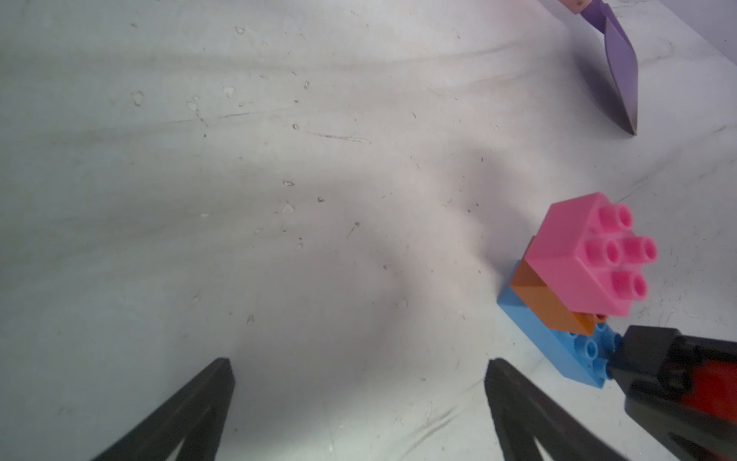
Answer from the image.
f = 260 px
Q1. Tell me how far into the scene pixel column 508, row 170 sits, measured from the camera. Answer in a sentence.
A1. From the lens, pixel column 508, row 170 is about 16.4cm away.

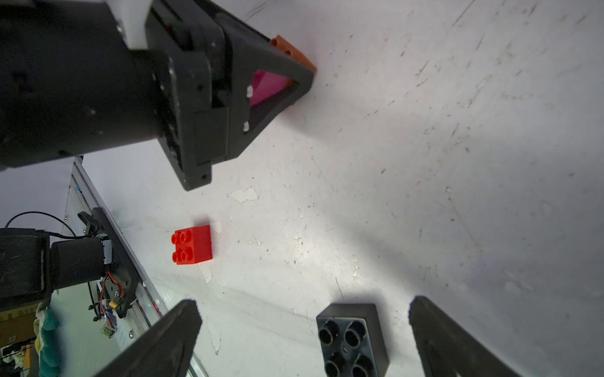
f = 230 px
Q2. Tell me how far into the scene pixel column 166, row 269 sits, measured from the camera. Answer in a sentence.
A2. From the lens, pixel column 166, row 269 is about 27.6cm away.

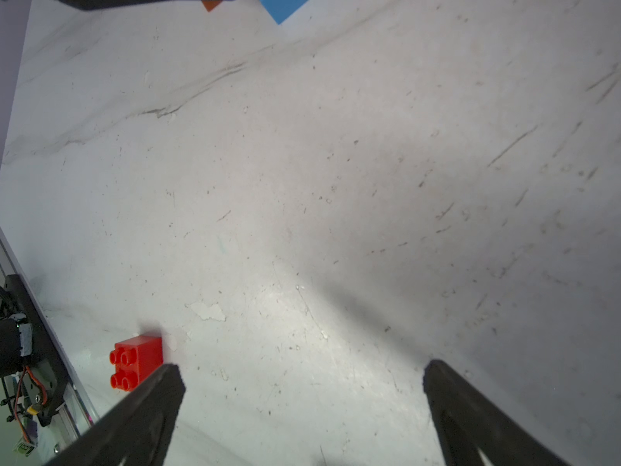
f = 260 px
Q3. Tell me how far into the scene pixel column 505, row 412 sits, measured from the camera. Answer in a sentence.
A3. From the lens, pixel column 505, row 412 is about 10.8cm away.

